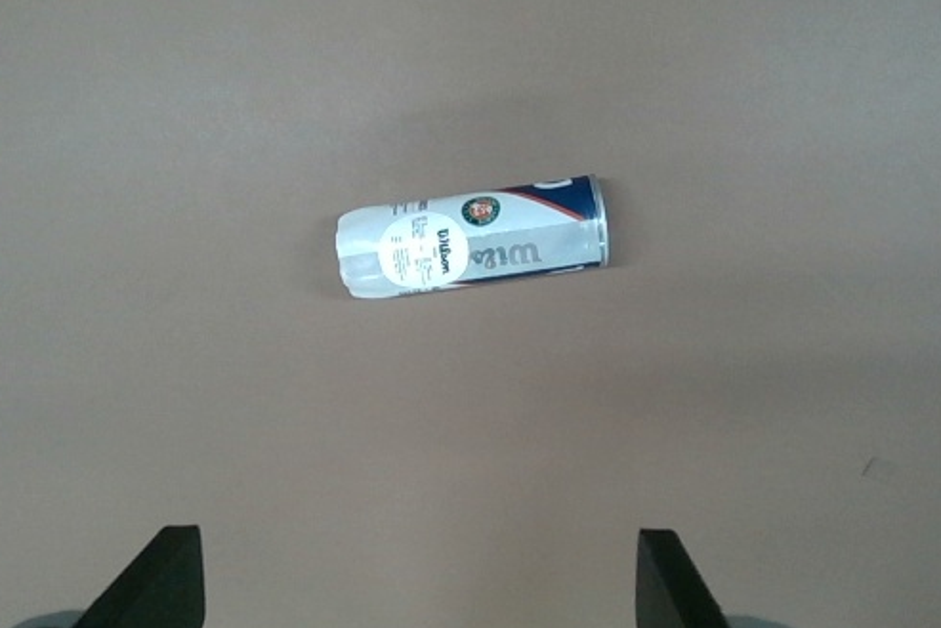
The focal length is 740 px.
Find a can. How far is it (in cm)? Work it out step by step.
Location: (539, 228)
Edges: (339, 257), (605, 219)
Apparent span = √((605 − 339)² + (257 − 219)²) = 269 px
True span ≈ 20.8 cm
Distance = focal length × true span / apparent span = 740 × 20.8 / 269 = 57.2 cm
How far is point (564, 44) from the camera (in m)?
0.614
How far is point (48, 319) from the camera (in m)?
0.666
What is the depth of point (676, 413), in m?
0.661
